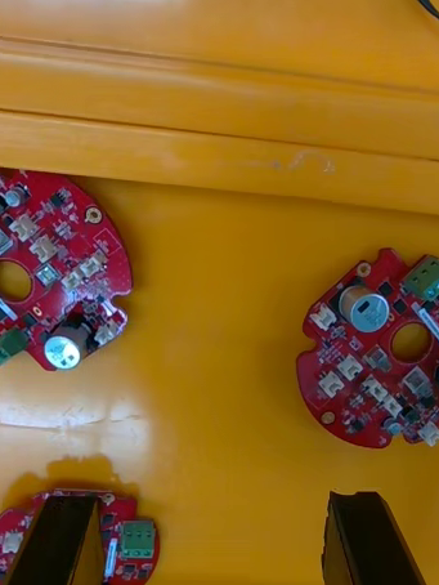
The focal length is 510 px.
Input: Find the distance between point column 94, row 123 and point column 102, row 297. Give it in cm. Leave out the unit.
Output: 9.0
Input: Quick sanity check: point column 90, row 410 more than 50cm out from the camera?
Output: No.
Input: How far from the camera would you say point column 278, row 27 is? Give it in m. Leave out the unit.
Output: 0.184
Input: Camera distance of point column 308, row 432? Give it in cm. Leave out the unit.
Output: 25.2
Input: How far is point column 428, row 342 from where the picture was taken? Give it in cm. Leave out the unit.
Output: 23.0
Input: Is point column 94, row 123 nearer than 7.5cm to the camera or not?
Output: No.
